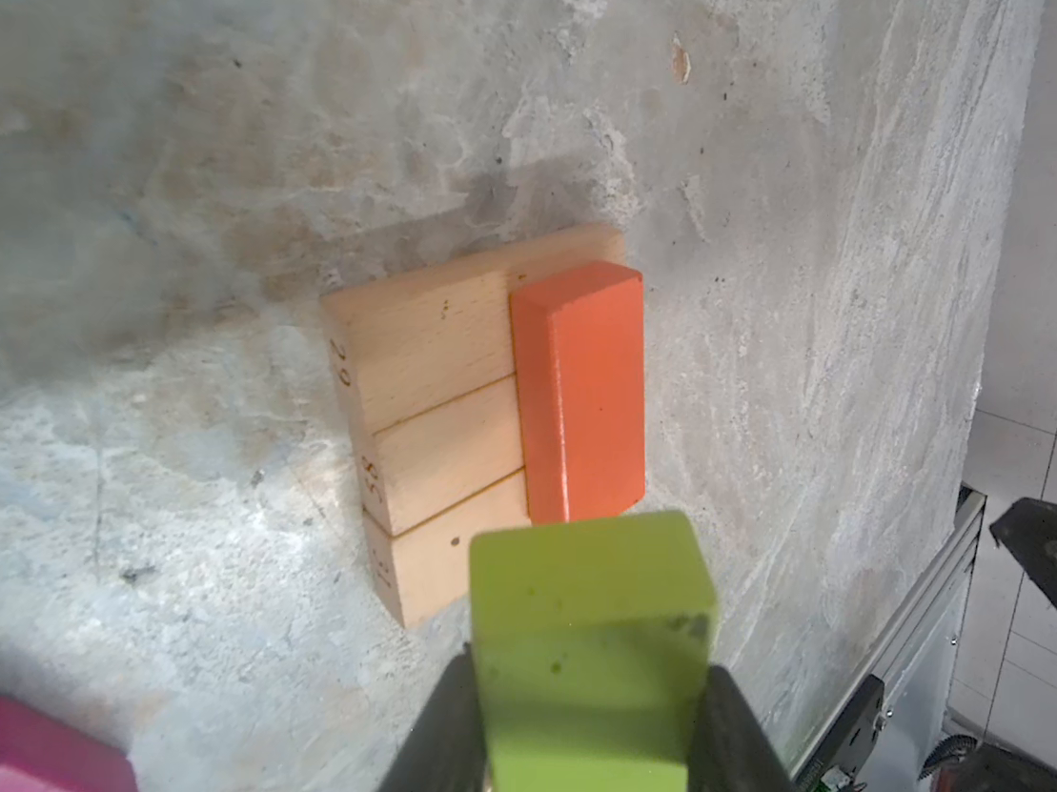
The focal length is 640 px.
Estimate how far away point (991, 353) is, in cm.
54.5
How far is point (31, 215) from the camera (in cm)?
9.8
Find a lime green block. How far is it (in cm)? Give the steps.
Location: (591, 595)
Edge pixels: (480, 701), (705, 673)
Apparent size = √((705 − 480)² + (701 − 673)²) = 227 px
Actual size ≈ 2.8 cm
Distance = focal length × actual size / apparent size = 640 × 2.8 / 227 = 7.9 cm
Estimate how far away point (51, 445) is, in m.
0.11
